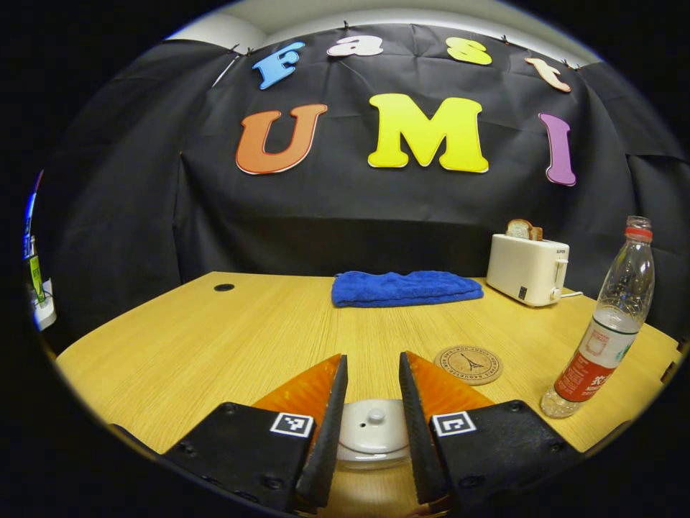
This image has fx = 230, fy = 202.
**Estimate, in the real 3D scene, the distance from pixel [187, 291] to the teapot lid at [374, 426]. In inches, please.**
21.6 in.

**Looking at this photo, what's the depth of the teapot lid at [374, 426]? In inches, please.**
2.9 in.

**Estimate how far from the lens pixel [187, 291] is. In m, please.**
0.455 m.

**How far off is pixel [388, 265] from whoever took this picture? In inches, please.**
23.2 in.

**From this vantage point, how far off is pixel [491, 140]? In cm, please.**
47.7 cm.

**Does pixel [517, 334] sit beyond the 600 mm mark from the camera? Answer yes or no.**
No.

